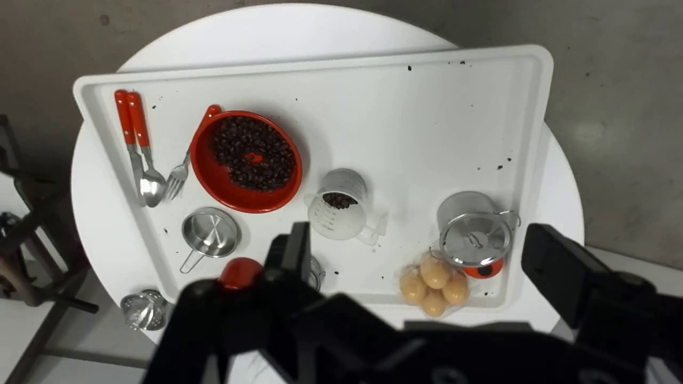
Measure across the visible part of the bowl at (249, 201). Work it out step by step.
True size: about 16.5 cm
Edge pixels: (197, 130), (294, 194)
Apparent size = sqrt((294 - 197)^2 + (194 - 130)^2) = 116 px
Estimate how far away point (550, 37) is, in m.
1.15
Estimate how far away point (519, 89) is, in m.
0.51
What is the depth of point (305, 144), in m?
0.59
